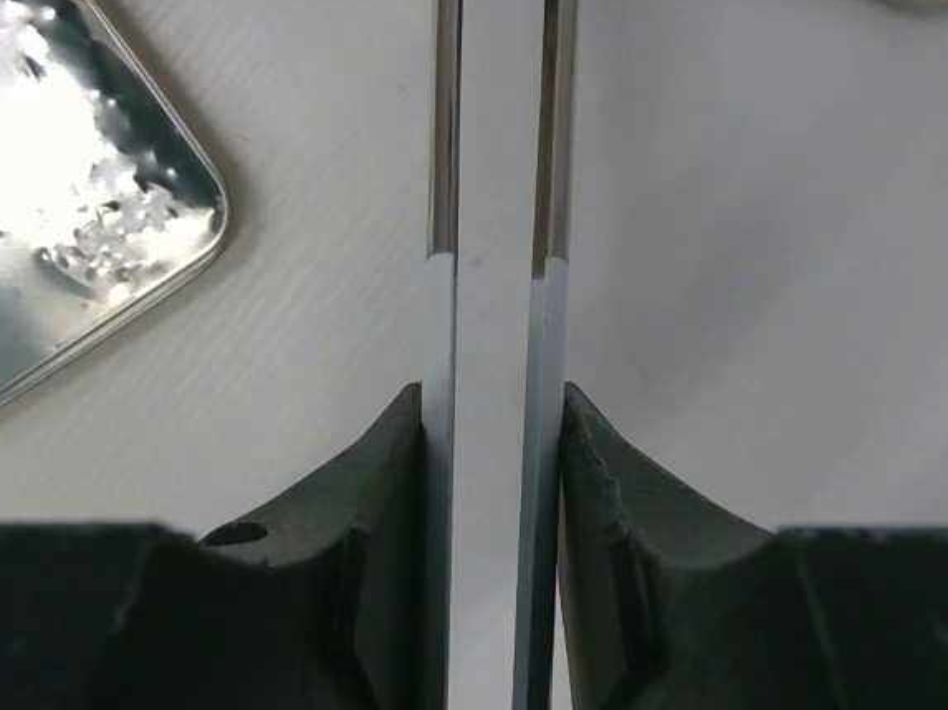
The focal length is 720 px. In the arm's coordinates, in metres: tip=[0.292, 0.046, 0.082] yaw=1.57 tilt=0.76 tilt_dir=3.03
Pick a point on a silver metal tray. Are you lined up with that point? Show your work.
Silver metal tray: pixel (14, 189)
Going straight down, the gripper lands at: (469, 339)
Offset right in the image ≈ -0.130 m
Offset up in the image ≈ 0.045 m
Image right, in the arm's axes = (cos(yaw), sin(yaw)) = (cos(1.57), sin(1.57)) = (0.001, 1.000)
Image up, in the arm's axes = (-sin(yaw), cos(yaw)) = (-1.000, 0.001)
Move = offset right * image right + offset up * image up = -0.130 * (0.001, 1.000) + 0.045 * (-1.000, 0.001) = (-0.045, -0.130) m
New position = tip + move = (0.292, 0.046) + (-0.045, -0.130) = (0.247, -0.084) m
Distance to move = sqrt((-0.045)^2 + (-0.130)^2) = 0.138 m
Lined up (within 0.02 m)? 0.138 >= 0.02, so no
